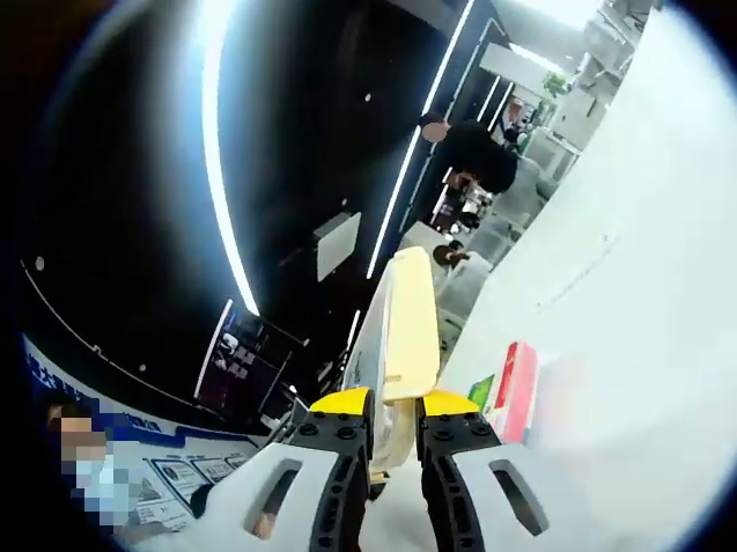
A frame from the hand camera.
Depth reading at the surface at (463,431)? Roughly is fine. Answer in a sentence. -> I'd estimate 7 cm.
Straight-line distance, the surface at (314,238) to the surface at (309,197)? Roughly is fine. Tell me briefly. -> About 66 cm apart.
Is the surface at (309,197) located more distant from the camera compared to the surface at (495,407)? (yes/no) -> Yes
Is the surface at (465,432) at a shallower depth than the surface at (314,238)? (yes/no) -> Yes
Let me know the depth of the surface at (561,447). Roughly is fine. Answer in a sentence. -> The depth is 14 cm.
